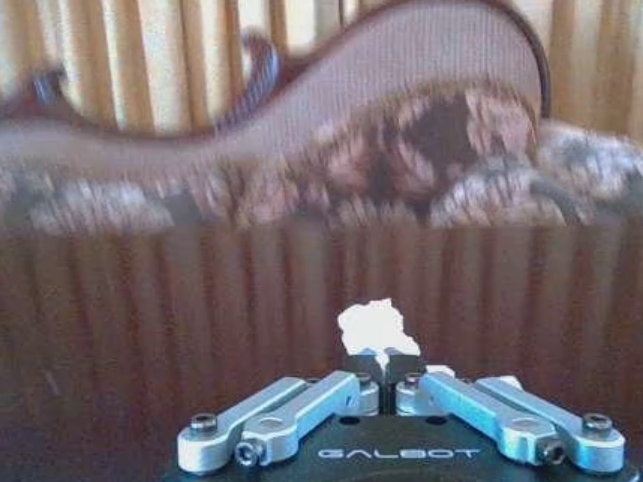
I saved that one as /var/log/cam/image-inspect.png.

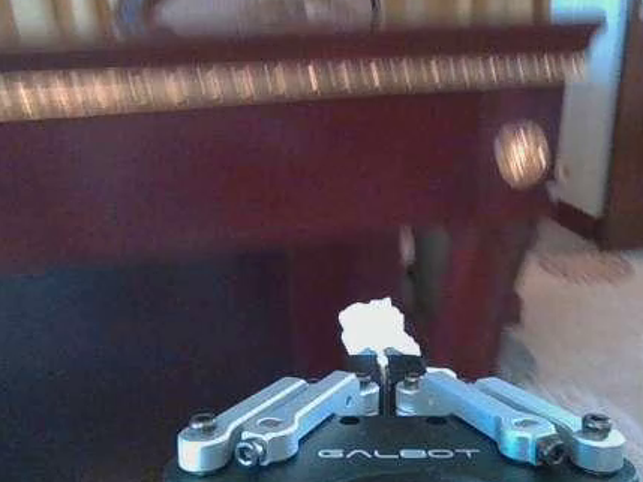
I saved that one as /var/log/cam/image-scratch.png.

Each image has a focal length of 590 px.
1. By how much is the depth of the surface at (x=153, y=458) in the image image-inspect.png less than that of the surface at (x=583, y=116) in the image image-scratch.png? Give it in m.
1.76m
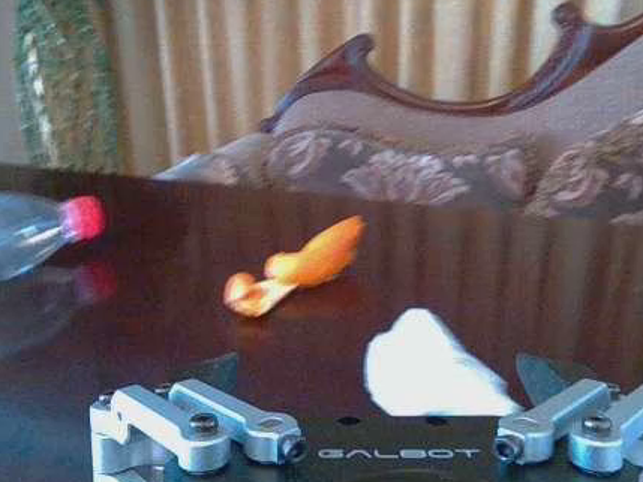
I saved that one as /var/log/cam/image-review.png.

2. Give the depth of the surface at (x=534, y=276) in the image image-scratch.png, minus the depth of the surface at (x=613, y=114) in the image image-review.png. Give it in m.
0.41m
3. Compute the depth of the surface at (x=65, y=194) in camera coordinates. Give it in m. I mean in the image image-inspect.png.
~1.45m
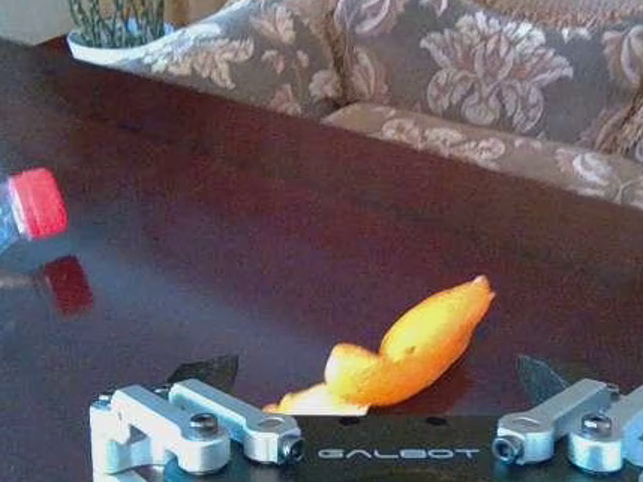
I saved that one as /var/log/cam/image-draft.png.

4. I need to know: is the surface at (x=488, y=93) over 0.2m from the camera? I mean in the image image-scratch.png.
yes
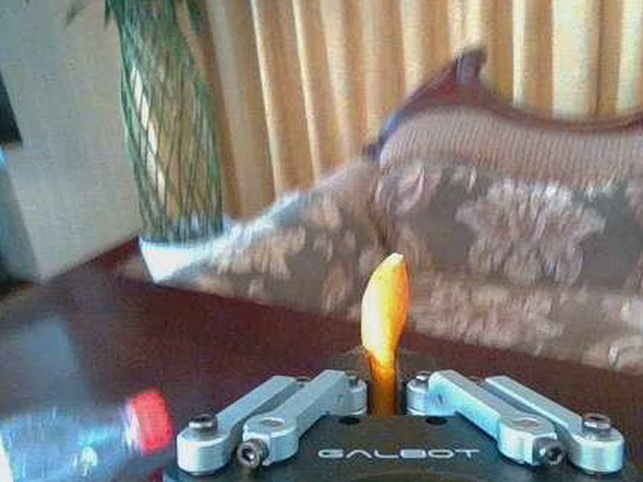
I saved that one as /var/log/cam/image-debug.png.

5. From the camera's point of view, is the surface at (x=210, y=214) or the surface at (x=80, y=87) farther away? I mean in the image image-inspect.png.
the surface at (x=80, y=87)
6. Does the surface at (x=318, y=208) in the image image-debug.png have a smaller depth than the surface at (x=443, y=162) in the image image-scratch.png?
no
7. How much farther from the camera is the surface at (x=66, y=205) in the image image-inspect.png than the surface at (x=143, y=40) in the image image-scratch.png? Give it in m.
1.05m
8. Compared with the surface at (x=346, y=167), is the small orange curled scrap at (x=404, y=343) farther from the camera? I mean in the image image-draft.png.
no
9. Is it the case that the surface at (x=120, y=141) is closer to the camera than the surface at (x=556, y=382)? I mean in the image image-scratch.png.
yes
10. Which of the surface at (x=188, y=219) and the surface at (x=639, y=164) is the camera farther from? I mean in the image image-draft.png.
the surface at (x=639, y=164)
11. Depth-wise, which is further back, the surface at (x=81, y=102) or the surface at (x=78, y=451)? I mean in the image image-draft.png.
the surface at (x=81, y=102)
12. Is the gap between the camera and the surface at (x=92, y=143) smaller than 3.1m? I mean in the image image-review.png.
yes
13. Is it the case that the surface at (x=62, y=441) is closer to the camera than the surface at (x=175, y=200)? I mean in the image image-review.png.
yes
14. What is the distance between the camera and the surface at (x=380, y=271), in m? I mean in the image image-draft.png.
~0.29m
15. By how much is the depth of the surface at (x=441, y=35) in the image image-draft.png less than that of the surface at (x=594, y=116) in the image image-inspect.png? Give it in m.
0.90m
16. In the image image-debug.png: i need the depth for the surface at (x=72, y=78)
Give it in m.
~2.56m
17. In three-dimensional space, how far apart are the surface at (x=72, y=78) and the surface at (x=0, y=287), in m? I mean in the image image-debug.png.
~0.94m
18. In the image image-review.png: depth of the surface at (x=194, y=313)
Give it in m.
~0.37m
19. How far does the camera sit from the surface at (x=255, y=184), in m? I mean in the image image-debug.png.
~2.75m
